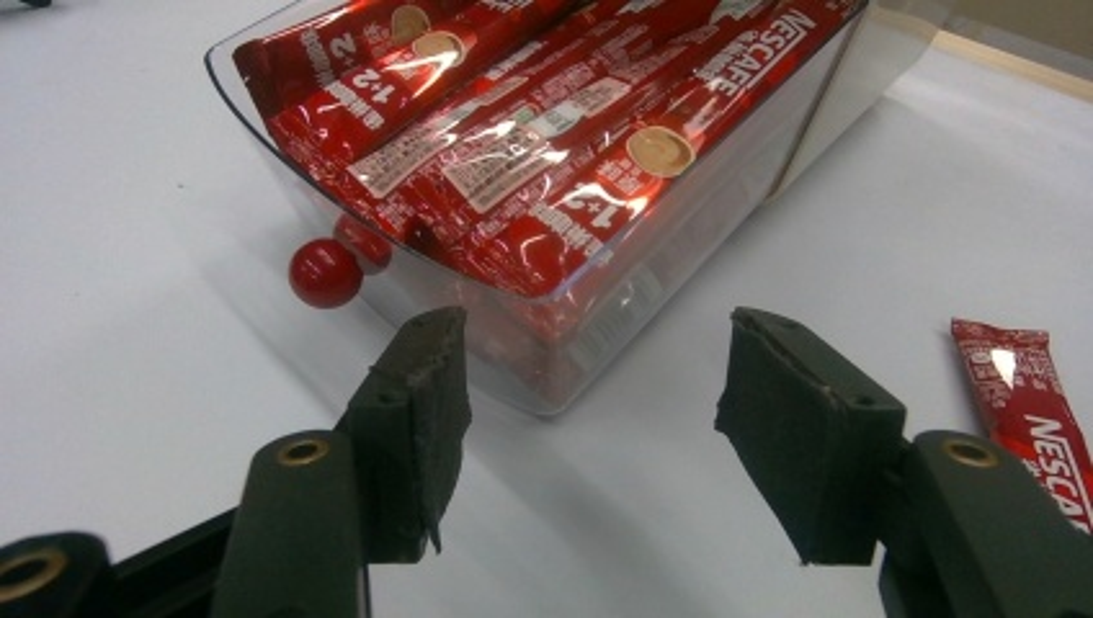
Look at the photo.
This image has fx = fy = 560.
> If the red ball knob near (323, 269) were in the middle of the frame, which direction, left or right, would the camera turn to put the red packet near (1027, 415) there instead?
Right
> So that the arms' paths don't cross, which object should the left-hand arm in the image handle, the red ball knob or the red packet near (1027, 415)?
The red ball knob
